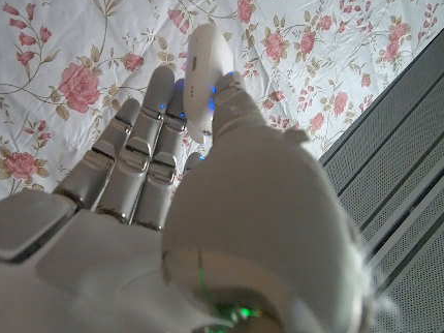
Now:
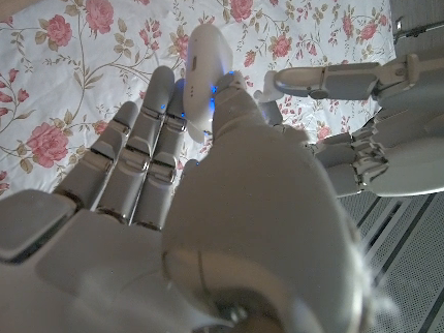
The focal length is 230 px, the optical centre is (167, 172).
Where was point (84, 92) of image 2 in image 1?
[107, 20]
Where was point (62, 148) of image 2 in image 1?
[94, 90]
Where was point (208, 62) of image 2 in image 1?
moved
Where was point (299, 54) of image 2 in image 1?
out of view
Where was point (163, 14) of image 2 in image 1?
out of view
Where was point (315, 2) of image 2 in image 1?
out of view
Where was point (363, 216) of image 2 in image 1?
[439, 137]
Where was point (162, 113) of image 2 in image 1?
moved
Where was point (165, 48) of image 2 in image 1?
out of view
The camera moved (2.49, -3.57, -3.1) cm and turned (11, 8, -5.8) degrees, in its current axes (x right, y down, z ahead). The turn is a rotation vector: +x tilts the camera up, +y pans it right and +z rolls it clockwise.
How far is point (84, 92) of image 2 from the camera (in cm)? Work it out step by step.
Match in image 1: (107, 20)
Lens distortion: small, but non-square pixels can throw off triangulation
Depth by eye ≈ 50.9 cm
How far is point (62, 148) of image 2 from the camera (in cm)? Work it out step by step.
Match in image 1: (94, 90)
Lens distortion: small, but non-square pixels can throw off triangulation
Depth by eye ≈ 51.5 cm
